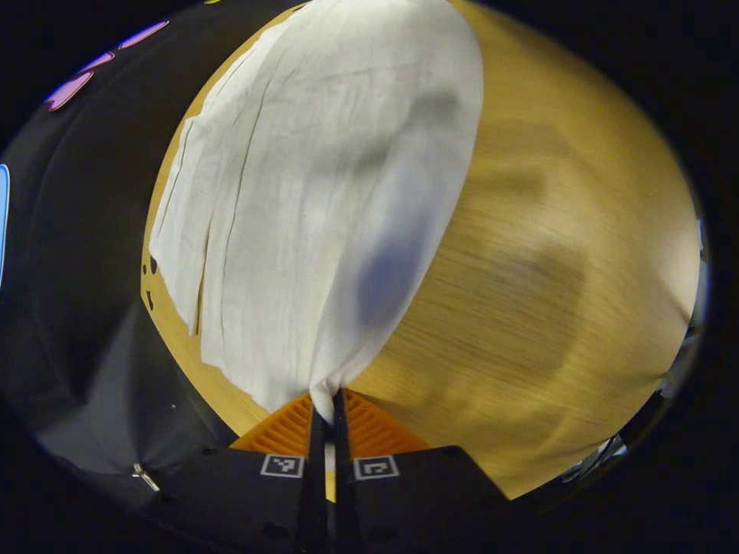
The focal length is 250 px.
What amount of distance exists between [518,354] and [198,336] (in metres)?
0.314

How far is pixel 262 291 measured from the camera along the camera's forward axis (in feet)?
0.516

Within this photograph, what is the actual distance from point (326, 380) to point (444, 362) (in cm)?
6.4

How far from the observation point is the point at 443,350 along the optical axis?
10.6 centimetres

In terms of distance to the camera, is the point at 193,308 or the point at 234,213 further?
the point at 193,308

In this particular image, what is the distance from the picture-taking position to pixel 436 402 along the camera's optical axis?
10.6 centimetres

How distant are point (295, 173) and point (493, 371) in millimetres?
165

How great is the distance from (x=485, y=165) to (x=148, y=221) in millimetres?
590

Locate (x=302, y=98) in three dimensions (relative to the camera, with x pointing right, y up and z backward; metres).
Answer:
(-0.042, 0.150, -0.130)

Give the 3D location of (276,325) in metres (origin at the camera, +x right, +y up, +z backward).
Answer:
(-0.061, -0.037, -0.152)

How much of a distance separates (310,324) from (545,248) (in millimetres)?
129

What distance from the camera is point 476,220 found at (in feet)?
0.316

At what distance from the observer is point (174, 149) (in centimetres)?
30.0

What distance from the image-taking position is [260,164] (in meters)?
0.154

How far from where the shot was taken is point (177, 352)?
29.3cm

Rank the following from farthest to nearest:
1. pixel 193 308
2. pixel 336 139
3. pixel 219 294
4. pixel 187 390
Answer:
1. pixel 187 390
2. pixel 193 308
3. pixel 219 294
4. pixel 336 139

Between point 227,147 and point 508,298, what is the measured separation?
10.34 inches

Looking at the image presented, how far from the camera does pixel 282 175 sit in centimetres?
14.4

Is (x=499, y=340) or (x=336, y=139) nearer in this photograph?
(x=499, y=340)

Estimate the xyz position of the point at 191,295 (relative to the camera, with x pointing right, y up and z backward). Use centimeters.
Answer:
(-20.0, -2.4, -22.5)

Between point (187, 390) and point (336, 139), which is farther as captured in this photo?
point (187, 390)

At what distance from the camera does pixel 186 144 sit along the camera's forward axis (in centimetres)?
23.7

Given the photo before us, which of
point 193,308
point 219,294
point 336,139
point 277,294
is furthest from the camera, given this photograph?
point 193,308
